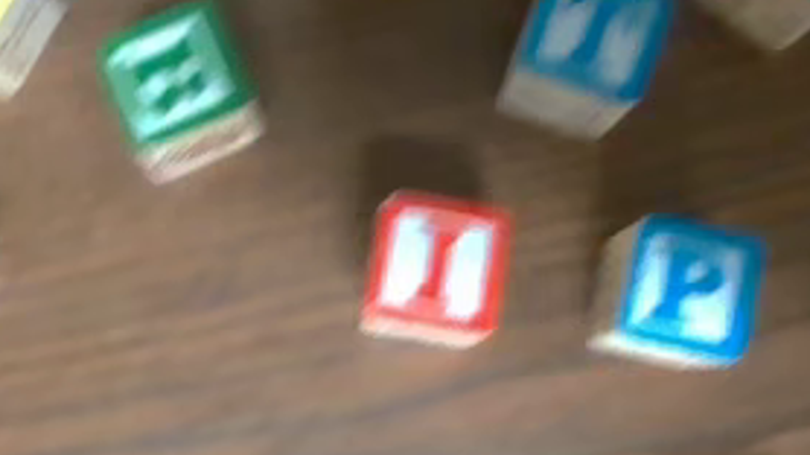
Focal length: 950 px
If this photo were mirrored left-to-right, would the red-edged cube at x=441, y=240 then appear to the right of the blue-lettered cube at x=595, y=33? yes
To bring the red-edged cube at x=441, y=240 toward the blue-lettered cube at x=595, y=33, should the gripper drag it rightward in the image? yes
